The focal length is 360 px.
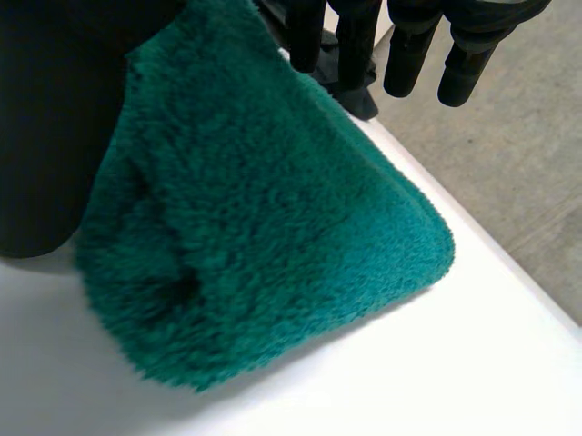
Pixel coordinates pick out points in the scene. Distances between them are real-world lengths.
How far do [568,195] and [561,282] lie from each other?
0.486 ft

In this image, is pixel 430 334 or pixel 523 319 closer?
pixel 430 334

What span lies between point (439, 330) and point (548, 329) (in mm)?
267

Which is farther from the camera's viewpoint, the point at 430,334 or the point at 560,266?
the point at 560,266

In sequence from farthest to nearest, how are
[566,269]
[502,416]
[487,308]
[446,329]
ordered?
[566,269] → [487,308] → [446,329] → [502,416]

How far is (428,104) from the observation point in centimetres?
79.4

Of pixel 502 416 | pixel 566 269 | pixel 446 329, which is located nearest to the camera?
pixel 502 416

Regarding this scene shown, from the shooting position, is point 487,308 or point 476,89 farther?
point 476,89

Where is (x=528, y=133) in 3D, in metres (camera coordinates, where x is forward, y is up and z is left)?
(0.654, 0.151, -0.444)

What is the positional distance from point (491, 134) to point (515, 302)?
0.445 metres

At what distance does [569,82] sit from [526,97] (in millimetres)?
65

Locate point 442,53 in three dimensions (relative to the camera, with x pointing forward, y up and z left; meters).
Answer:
(0.787, 0.359, -0.342)

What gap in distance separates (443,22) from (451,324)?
2.628ft

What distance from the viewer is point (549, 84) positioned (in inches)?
25.26

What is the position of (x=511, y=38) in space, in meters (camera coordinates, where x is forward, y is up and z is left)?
(0.693, 0.345, -0.437)

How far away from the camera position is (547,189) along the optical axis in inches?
24.52

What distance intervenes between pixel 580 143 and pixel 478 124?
0.172 meters

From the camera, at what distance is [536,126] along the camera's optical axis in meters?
0.647

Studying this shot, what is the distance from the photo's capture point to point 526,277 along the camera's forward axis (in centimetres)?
58.4

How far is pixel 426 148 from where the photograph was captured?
783 mm

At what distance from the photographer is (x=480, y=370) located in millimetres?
202

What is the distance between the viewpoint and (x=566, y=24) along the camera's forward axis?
63.6 centimetres

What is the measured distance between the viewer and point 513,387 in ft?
0.695
